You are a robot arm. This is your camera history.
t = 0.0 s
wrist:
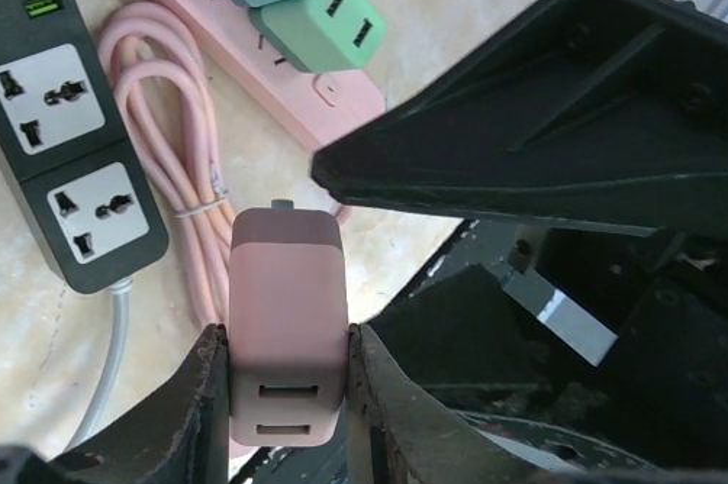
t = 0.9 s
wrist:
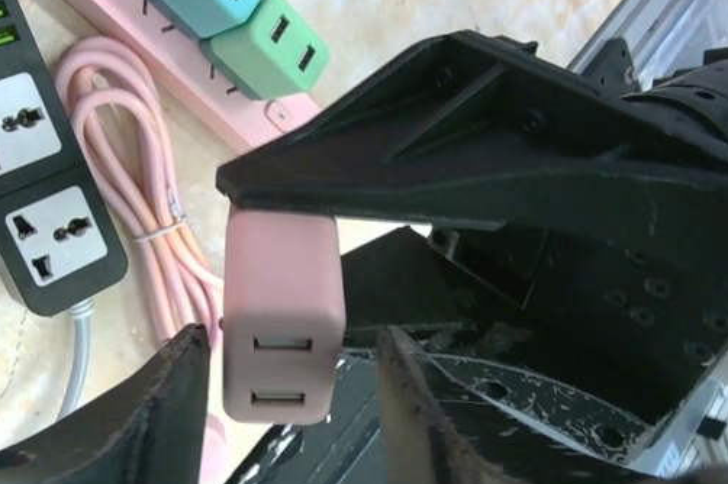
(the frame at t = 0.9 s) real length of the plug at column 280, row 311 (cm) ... 5
